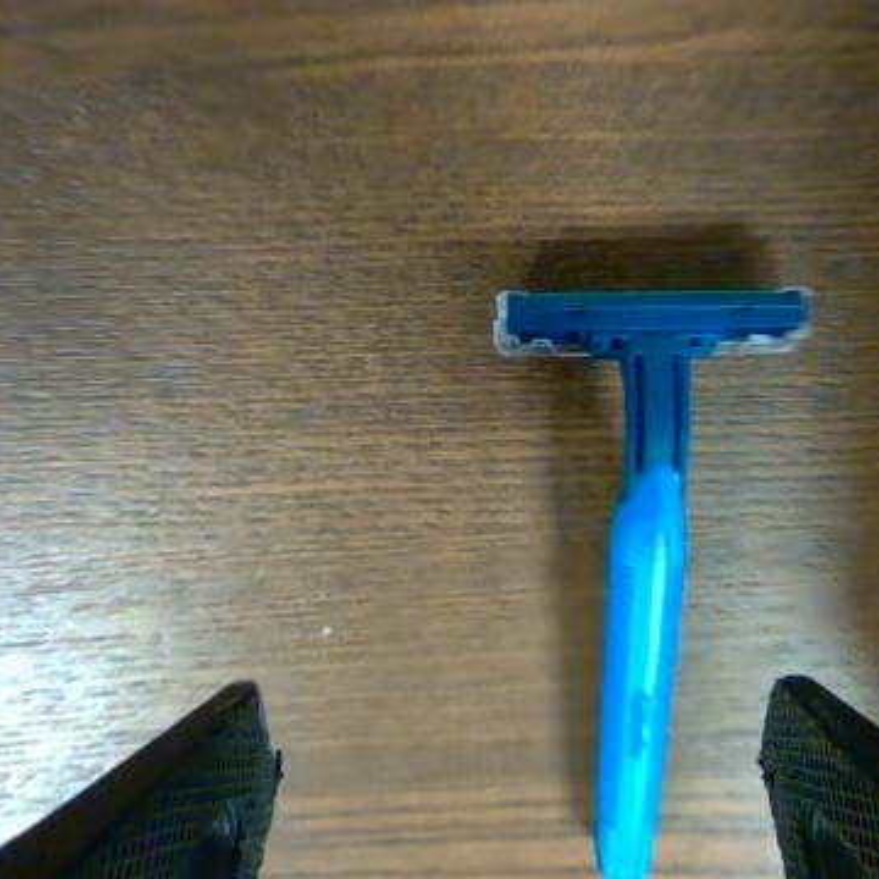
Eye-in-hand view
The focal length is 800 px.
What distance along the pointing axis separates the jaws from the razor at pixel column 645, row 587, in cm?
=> About 2.4 cm.
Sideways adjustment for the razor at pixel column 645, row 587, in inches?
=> Close to 0.7 in right.
